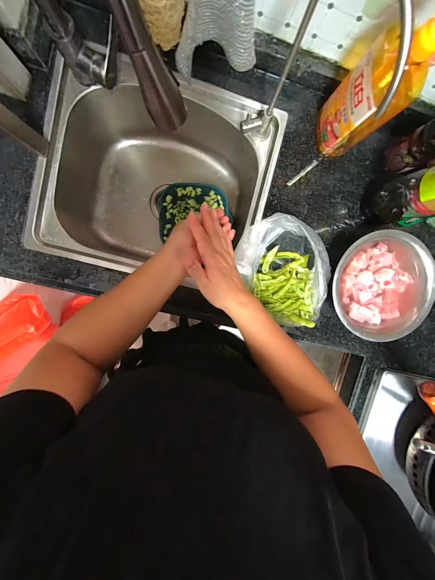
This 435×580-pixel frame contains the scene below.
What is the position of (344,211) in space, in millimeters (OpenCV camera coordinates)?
(286, -178, 520)

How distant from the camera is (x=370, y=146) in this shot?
502mm

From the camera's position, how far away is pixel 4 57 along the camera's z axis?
35.9cm

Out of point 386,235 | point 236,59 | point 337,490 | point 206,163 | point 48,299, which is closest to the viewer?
point 337,490

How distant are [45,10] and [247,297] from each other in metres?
0.50

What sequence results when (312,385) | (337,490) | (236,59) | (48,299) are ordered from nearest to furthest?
(337,490), (236,59), (312,385), (48,299)

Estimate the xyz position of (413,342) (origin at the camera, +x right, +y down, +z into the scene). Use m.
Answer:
(0.489, 0.131, 0.577)

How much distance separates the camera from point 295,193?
0.50 metres

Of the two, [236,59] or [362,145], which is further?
[362,145]

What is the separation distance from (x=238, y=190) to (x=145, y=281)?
0.45 m

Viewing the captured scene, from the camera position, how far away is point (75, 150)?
50.1 centimetres

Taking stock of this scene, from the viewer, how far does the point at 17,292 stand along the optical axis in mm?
696

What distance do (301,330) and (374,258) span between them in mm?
221

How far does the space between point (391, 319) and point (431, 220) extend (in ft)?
0.84

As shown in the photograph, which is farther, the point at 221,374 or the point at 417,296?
the point at 417,296

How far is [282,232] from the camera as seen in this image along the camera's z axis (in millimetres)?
503

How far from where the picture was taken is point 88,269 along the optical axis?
0.48 meters

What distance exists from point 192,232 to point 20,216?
1.212 ft

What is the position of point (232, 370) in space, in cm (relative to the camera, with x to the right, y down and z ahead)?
(2.2, 11.6, 33.3)

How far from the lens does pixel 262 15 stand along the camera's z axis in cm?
38.5

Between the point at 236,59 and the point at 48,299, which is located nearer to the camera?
the point at 236,59

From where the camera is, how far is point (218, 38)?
0.25 meters

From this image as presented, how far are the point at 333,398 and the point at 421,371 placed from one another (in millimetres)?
453
